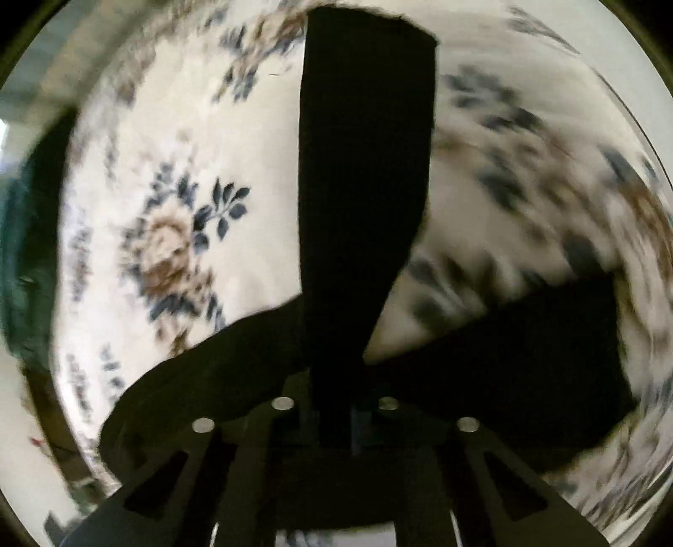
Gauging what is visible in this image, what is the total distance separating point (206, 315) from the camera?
0.20 m

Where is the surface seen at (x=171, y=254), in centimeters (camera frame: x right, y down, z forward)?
(-16.6, -3.0, 22.4)

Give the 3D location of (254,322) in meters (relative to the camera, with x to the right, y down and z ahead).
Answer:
(-0.061, 0.029, 0.186)

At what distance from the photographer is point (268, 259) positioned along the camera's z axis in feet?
0.62

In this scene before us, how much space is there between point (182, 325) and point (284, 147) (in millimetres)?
184

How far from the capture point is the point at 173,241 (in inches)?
8.83

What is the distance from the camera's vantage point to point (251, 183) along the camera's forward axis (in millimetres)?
198

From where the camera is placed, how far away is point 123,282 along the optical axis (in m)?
0.25

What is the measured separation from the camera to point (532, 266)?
0.14 m

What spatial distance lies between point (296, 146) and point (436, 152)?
10.8 centimetres

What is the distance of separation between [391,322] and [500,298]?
2.91 inches

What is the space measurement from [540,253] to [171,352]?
32.7cm

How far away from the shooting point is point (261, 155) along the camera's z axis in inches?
7.71

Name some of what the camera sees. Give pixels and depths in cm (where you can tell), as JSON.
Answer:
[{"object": "pants", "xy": [366, 168]}, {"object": "flowered bedspread", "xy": [168, 177], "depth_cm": 23.1}, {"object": "green cover", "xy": [17, 253]}]

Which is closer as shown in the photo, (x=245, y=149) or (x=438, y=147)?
(x=438, y=147)

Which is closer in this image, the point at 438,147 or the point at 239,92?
the point at 438,147

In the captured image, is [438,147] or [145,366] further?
[145,366]

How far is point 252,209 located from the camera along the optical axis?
197 mm
